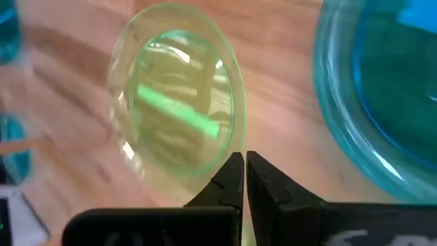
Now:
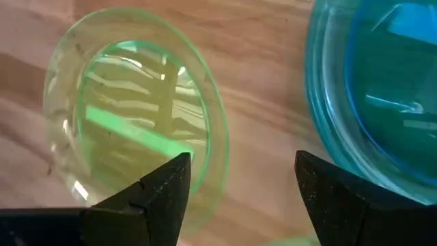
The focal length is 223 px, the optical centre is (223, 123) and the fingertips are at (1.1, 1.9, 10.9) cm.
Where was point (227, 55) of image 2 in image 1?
[252, 43]
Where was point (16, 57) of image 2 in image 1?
[90, 44]
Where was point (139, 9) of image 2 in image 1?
[185, 4]
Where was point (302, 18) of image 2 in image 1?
[314, 9]
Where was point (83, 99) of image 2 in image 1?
[137, 79]
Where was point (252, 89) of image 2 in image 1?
[271, 74]
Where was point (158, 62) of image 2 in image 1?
[196, 51]
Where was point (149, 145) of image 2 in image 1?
[186, 123]
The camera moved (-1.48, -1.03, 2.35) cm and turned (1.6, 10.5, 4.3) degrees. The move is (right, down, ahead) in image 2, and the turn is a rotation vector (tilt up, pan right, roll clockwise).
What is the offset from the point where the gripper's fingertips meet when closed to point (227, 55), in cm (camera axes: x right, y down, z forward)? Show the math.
Match in image 1: (252, 43)
Lens distortion: small
With the camera's turn undone = (252, 43) rotated by (-1.6, -10.5, -4.3) degrees = (205, 50)
Disparity in x = 205 − 227 = -22 px
Pixels from centre = 205 − 223 = -18 px
Depth = (focal length × move right − pixels from centre × move ahead) / disparity = (223 × (-1.48) − (-18) × 2.35) / (-22) = (-330.04 − (-42.3)) / (-22) = -287.74 / (-22) = 13.1 cm
Right of the camera = (x − centre x) × depth / focal length = (227 − 223) × 13.1 / 223 = 0.2 cm
Down from the camera = (y − centre y) × depth / focal length = (55 − 123) × 13.1 / 223 = -4.0 cm
Offset = (right, down, depth) − fingertips = (0.2, -4.0, 13.1) − (1.1, 1.9, 10.9) = (-0.9, -5.9, 2.2) cm
Between the fingers? no
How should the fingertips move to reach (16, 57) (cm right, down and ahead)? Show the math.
Match in image 1: (90, 44)
Lens distortion: small
With the camera's turn undone = (90, 44) rotated by (-1.6, -10.5, -4.3) degrees = (22, 53)
Disparity in x = 22 − 16 = 6 px, too small to triangulate
Depth ≈ 20.7 cm
Right of the camera ≈ -19.5 cm
Down from the camera ≈ -6.1 cm
Offset = (right, down, depth) − fingertips = (-19.5, -6.1, 20.7) − (1.1, 1.9, 10.9) = (-20.6, -8.0, 9.8) cm
Between the fingers? no
